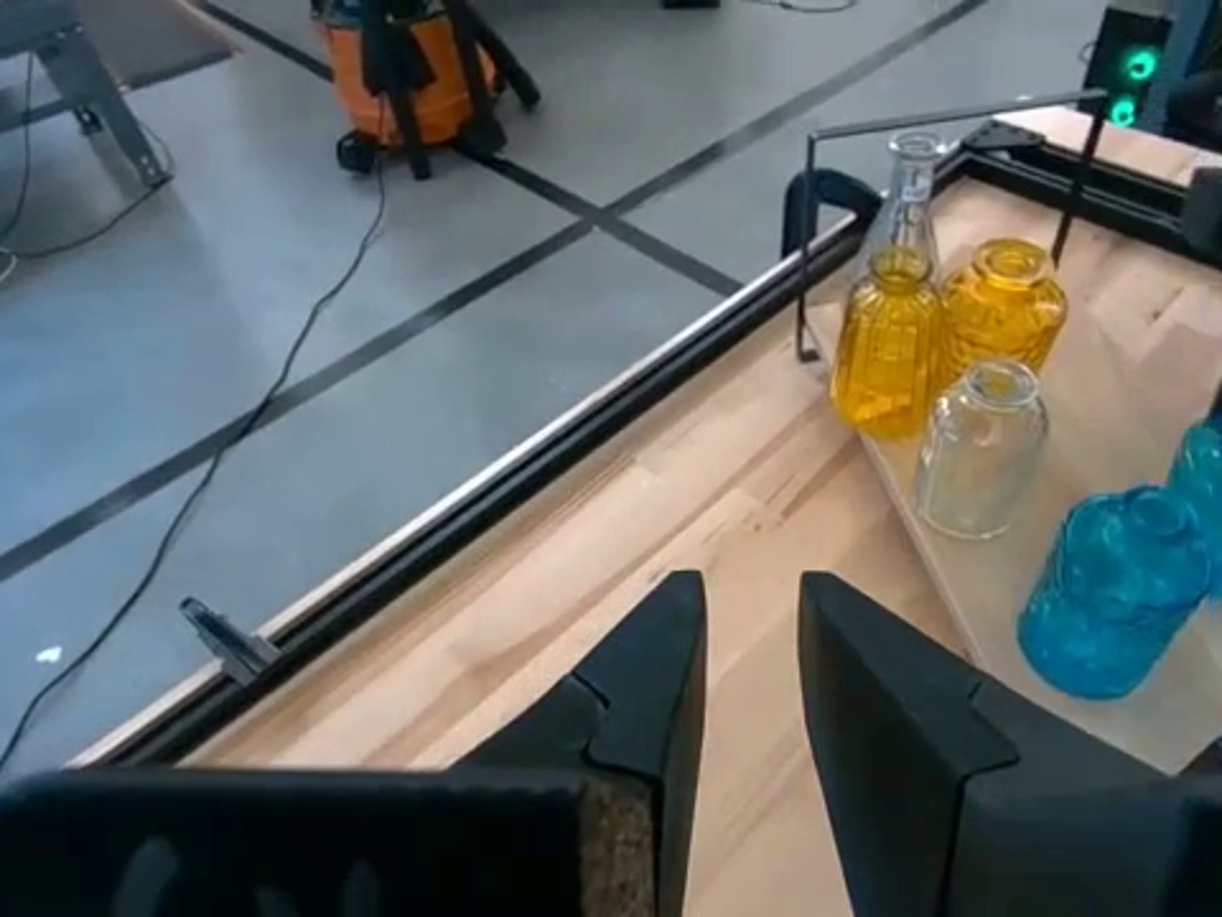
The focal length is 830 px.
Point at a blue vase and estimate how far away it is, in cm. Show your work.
Position in the image: (1118, 594)
Endpoints: (1054, 548), (1174, 634)
Apparent span = sqrt((1174 - 1054)^2 + (634 - 548)^2) = 148 px
Actual span: about 6.1 cm
Depth = focal length * actual span / apparent span = 830 * 6.1 / 148 = 34.2 cm
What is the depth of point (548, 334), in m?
1.998
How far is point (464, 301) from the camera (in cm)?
210.3
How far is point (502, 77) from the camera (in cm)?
265.2
